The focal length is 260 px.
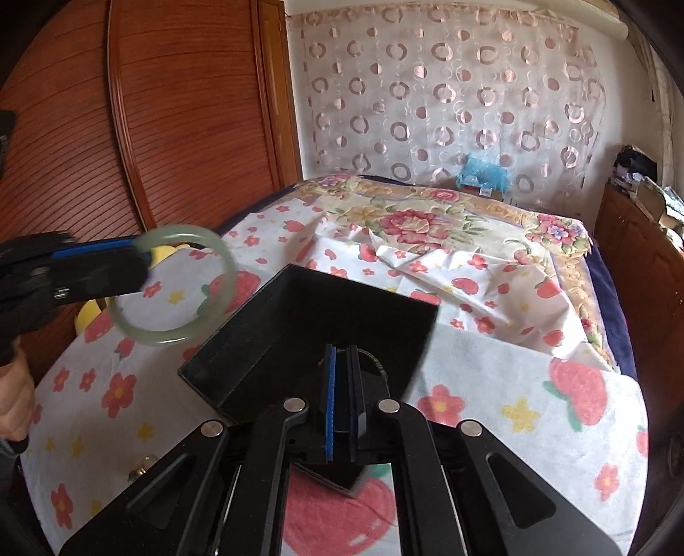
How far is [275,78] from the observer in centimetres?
149.7

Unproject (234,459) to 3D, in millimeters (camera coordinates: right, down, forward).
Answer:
(-31, 50, 61)

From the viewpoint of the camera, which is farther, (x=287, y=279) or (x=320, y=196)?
(x=320, y=196)

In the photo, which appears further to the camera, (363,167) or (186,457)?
(363,167)

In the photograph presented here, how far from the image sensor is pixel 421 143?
163.1 centimetres

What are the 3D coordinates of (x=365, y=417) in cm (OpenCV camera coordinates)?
(0.8, 4.0, 7.5)

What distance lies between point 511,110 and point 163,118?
6.309 feet

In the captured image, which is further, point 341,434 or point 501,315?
point 501,315

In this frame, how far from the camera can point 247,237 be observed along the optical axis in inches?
32.69

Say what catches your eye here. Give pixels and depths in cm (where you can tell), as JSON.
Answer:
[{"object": "bangle", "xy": [170, 286]}, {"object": "box", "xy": [240, 350], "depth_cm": 18.7}, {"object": "strawberry-print sheet", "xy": [491, 367], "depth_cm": 18.4}, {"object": "dark metal cuff bracelet", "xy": [376, 364]}]

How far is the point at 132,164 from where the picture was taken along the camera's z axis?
0.577m

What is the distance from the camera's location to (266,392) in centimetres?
18.4

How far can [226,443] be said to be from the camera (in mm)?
62

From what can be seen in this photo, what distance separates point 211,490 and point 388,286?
65.0 cm

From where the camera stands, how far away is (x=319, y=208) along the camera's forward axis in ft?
3.460

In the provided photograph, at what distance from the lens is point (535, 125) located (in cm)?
112.6

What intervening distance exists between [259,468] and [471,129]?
1997mm

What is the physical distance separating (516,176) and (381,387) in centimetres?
197.0
